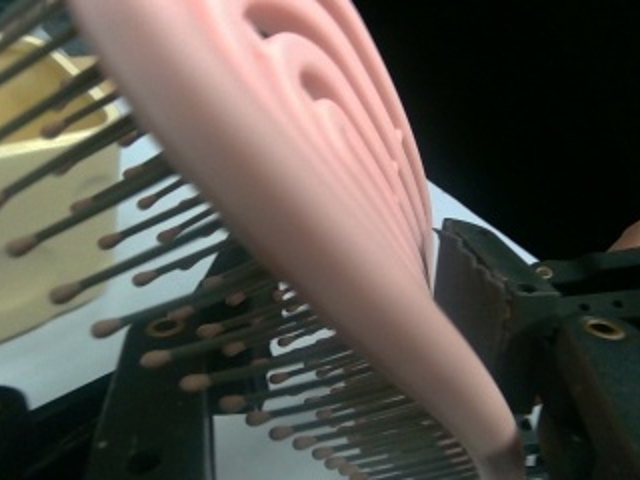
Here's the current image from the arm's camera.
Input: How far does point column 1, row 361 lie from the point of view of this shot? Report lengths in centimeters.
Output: 20.0 centimeters
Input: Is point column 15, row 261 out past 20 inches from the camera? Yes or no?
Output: no
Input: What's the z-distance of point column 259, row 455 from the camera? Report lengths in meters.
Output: 0.212 meters
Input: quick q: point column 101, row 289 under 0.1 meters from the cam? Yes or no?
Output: no
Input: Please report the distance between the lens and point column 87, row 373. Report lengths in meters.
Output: 0.210 meters
